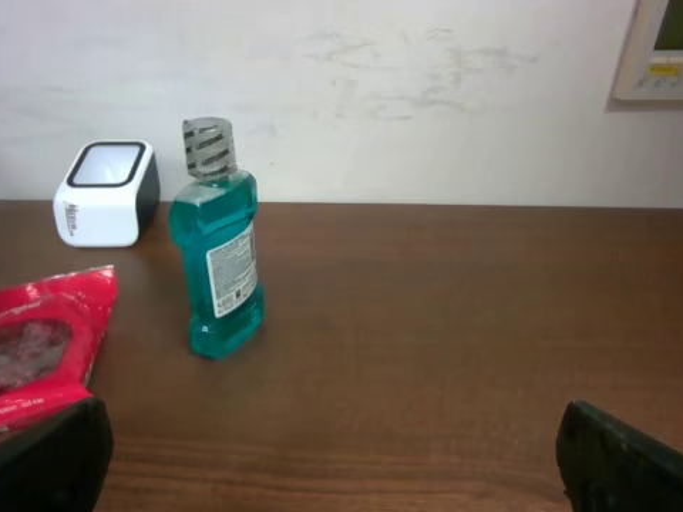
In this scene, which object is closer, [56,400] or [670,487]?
[670,487]

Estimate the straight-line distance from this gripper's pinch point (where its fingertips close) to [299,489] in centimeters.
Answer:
19.8

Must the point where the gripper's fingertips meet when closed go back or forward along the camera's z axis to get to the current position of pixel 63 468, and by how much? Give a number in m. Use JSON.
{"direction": "back", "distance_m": 0.017}

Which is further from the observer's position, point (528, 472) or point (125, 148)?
point (125, 148)

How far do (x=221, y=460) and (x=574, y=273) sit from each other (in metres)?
0.386

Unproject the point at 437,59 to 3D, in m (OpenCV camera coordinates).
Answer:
(0.112, -0.231, 0.540)

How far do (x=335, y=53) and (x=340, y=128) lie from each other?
0.089 meters

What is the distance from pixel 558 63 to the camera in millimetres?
540

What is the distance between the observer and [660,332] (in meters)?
0.397

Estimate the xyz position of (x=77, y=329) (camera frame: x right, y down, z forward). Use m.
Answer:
(-0.197, 0.055, 0.338)

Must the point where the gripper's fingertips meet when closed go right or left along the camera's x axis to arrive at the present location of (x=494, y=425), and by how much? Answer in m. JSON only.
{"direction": "right", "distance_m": 0.103}

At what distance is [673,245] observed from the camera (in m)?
0.537

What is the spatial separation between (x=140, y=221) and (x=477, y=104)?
421 millimetres

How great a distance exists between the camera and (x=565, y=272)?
482mm

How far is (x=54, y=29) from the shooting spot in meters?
0.529

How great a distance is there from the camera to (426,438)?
296 mm

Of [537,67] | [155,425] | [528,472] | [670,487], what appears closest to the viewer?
[670,487]

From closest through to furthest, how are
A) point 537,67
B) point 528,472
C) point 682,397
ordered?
1. point 528,472
2. point 682,397
3. point 537,67

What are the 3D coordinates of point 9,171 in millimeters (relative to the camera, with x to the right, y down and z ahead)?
(-457, -116, 619)

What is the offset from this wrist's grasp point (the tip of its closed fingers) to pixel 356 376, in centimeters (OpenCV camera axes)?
(1.3, 5.5, 25.0)

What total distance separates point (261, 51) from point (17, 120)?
0.334 meters

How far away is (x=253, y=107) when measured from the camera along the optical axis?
1.874 ft

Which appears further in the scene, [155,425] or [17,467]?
[155,425]

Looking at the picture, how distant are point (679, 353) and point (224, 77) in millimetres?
539

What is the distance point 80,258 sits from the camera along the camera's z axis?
1.615 feet

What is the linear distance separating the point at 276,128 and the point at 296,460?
1.381 ft

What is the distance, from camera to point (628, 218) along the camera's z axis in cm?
60.4
